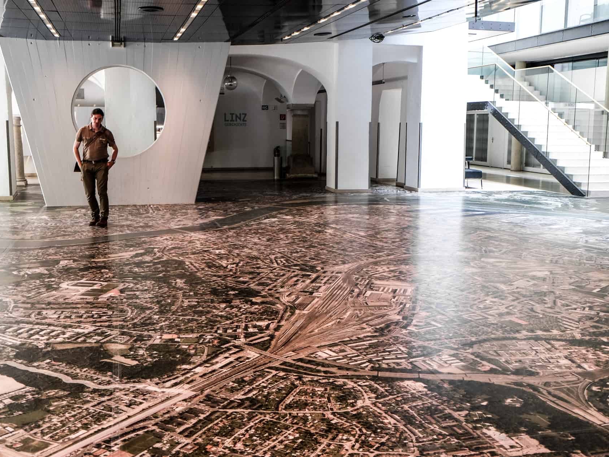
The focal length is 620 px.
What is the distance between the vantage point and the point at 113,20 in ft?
31.2

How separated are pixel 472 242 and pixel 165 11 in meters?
5.45

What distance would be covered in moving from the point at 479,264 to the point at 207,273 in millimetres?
3151

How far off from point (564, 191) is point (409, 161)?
4.06 meters

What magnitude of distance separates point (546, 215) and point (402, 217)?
2.74 m

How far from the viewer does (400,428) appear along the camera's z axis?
3237 mm

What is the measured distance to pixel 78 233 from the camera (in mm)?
9083

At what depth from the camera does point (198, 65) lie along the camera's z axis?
39.7 feet

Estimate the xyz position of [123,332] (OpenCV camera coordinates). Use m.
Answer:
(-1.40, 0.80, 4.78)

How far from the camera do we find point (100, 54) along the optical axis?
11.7 meters

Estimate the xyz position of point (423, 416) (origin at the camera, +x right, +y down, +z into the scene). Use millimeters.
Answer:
(654, 1034, 3380)

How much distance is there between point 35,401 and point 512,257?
230 inches

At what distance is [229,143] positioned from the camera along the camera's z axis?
69.1 ft

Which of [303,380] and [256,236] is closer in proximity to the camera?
[303,380]

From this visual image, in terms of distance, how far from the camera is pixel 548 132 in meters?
15.8

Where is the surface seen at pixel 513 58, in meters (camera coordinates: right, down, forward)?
(7.90, -6.41, 23.15)

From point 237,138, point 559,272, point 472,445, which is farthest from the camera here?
point 237,138

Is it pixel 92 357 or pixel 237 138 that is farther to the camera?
pixel 237 138

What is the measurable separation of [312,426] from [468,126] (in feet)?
85.1

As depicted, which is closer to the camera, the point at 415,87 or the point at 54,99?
the point at 54,99

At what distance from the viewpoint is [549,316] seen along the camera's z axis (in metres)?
5.25

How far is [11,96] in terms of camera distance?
13.2 m

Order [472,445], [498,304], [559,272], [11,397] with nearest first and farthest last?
[472,445]
[11,397]
[498,304]
[559,272]
